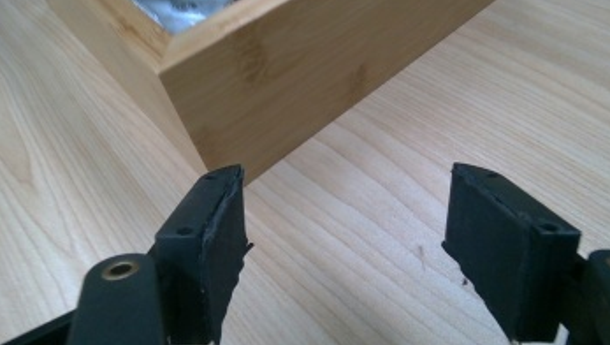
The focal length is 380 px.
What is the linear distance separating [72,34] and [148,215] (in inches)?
6.43

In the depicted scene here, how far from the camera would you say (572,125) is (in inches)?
6.92

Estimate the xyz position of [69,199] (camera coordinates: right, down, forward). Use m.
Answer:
(-0.109, 0.013, 0.179)

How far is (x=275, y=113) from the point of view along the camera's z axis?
156 mm

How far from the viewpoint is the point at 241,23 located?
0.120 m

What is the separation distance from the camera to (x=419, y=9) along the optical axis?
0.596 feet

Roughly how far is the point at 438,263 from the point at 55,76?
237mm

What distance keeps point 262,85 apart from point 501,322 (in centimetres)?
10.6

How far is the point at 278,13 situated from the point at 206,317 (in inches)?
3.84

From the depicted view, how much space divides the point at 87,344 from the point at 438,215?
5.35 inches

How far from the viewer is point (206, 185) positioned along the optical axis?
0.284 feet

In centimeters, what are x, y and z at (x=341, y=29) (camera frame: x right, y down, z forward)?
(1.5, -5.8, 15.2)

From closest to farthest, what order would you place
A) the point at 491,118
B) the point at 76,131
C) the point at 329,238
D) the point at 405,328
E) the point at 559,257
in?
the point at 559,257 → the point at 405,328 → the point at 329,238 → the point at 491,118 → the point at 76,131

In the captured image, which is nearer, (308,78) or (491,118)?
(308,78)

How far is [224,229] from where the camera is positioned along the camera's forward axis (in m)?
0.078

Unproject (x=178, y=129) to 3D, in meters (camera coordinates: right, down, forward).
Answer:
(-0.047, -0.016, 0.143)

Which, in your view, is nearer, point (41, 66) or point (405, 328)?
point (405, 328)

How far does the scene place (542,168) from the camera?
16.5 cm

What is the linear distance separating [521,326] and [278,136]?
0.389 feet

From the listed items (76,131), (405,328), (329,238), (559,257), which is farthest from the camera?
(76,131)

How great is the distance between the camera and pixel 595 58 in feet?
0.650

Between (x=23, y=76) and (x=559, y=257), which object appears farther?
(x=23, y=76)

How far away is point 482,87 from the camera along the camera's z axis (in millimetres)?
194
